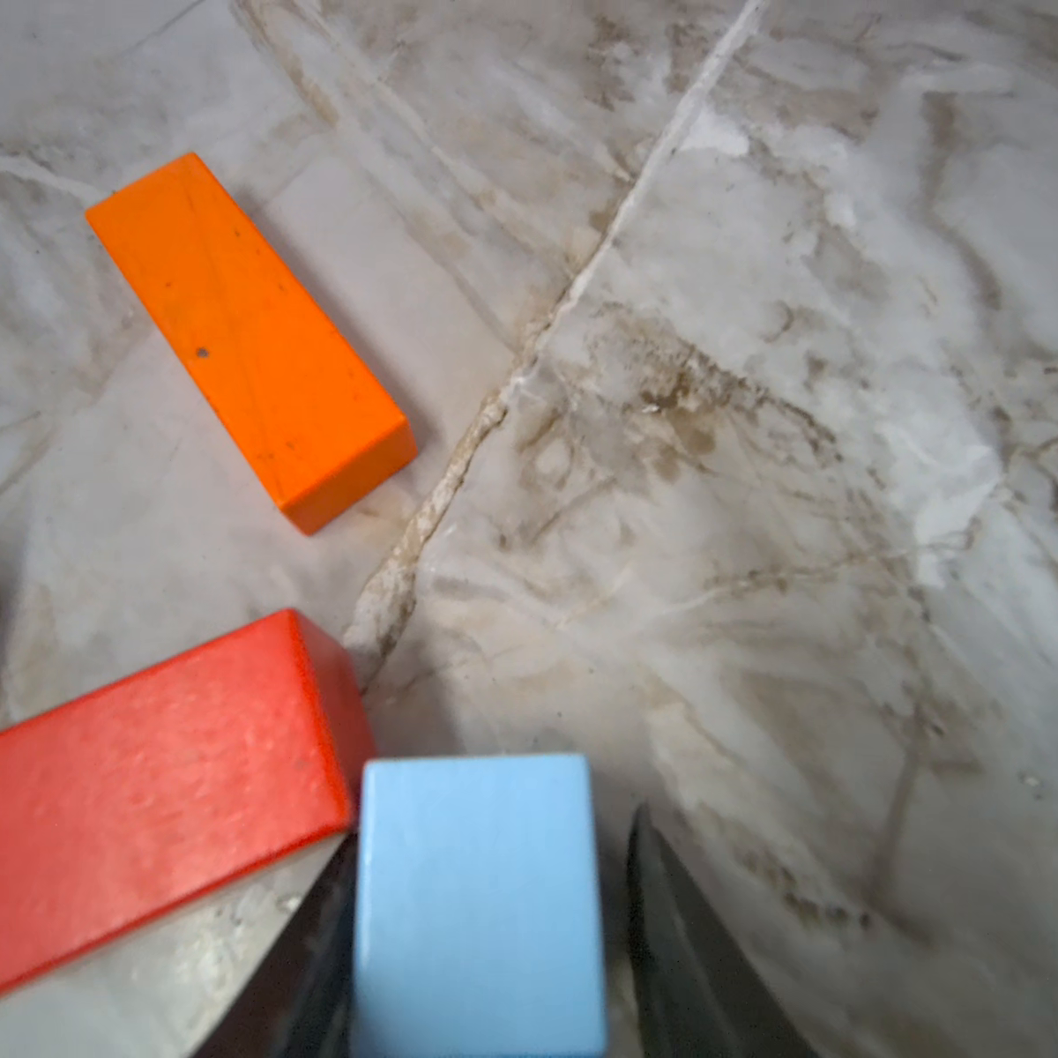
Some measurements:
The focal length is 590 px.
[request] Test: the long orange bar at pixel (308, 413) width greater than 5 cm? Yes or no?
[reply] No
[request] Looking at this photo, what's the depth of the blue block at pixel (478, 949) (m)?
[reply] 0.069 m
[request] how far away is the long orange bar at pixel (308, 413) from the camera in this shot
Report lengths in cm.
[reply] 11.3 cm
